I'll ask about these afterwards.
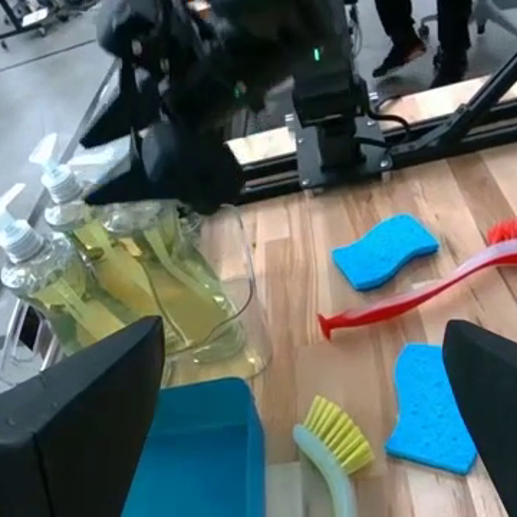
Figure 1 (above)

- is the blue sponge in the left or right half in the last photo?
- right
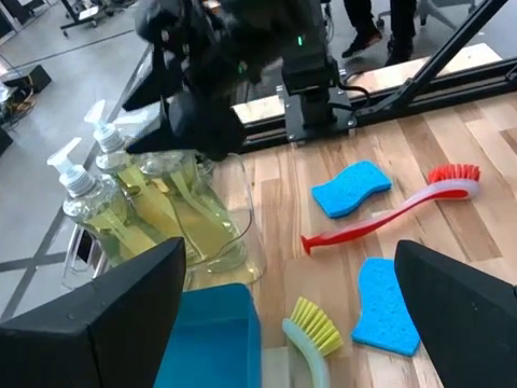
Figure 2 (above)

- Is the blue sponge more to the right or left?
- right
